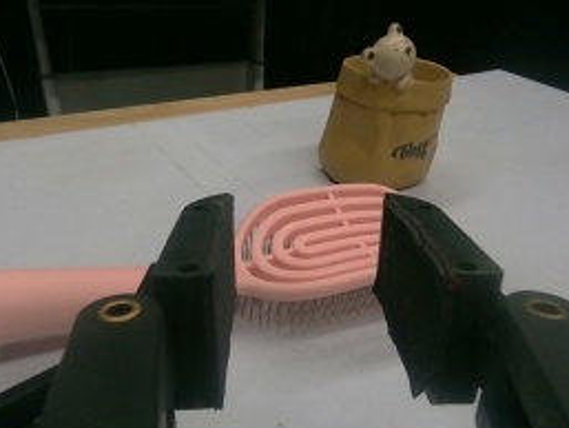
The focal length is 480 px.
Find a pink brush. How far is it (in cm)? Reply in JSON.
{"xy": [308, 236], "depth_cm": 22.9}
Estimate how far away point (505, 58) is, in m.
1.067
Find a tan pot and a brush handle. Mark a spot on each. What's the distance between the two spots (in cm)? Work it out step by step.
Tan pot: at (381, 127), depth ≈ 31.2 cm
Brush handle: at (23, 304), depth ≈ 18.3 cm
Offset in the image plane ≈ 19.4 cm
Depth offset = 31.2 - 18.3 = 12.9 cm
Distance = sqrt(offset in the image plane^2 + depth offset^2) = sqrt(19.4^2 + 12.9^2) = 23.3 cm
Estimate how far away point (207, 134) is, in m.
0.412
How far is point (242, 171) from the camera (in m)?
0.357
